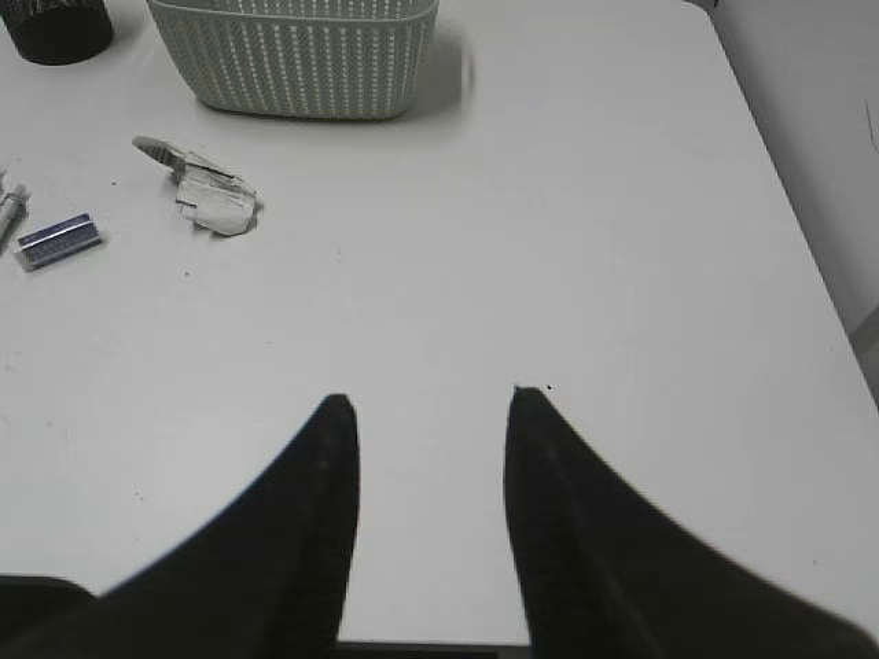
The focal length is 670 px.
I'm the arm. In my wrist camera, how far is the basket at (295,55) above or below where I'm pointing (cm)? 3.7 cm up
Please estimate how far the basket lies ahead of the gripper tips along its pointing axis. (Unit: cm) 38.8 cm
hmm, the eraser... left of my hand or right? Left
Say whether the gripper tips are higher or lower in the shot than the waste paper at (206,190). Lower
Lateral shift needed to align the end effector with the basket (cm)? 8.7 cm left
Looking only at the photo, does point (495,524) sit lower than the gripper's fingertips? Yes
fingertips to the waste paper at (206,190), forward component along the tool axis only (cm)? 35.0 cm
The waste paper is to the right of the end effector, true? No
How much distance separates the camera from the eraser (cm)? 41.2 cm
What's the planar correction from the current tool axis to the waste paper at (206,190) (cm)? 14.7 cm left / 4.5 cm down
